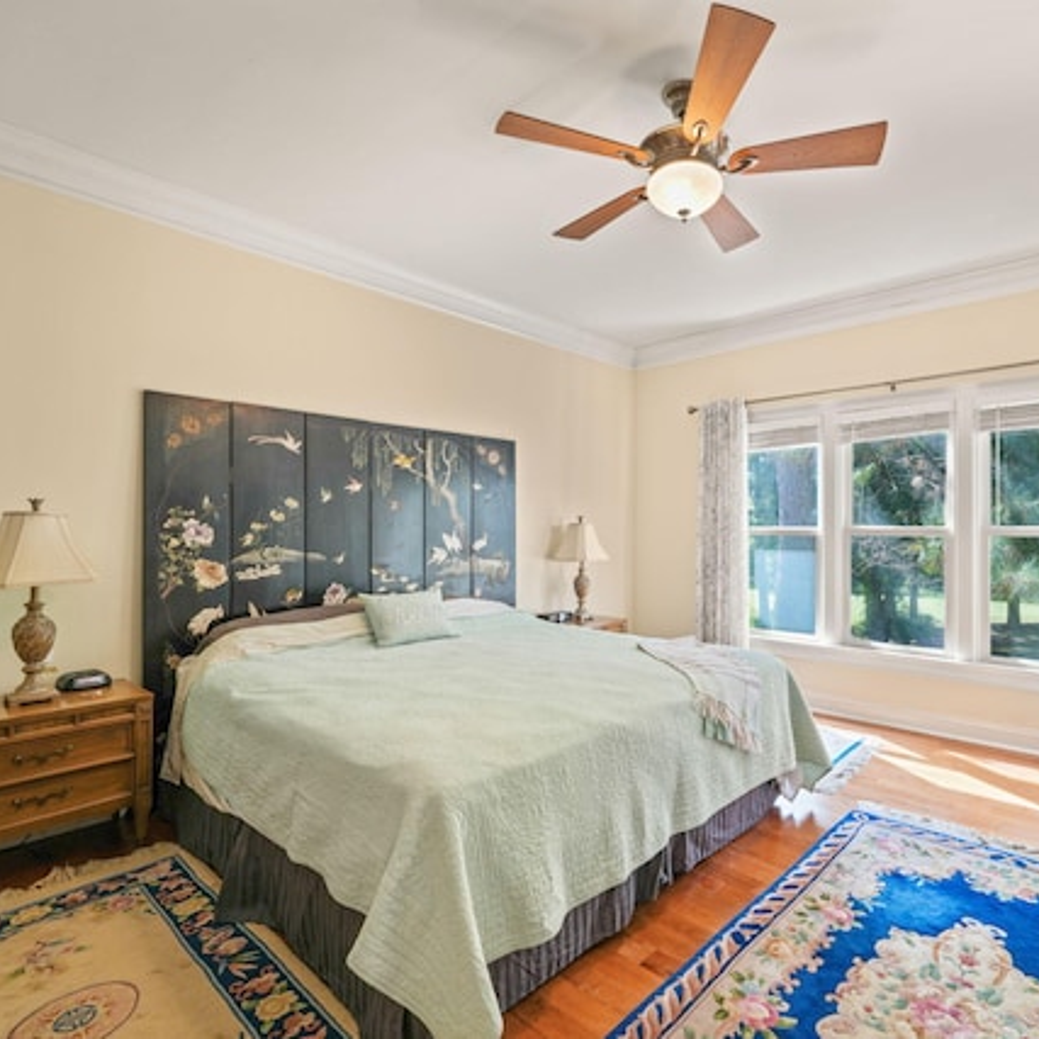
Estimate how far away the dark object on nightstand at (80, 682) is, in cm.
256.1
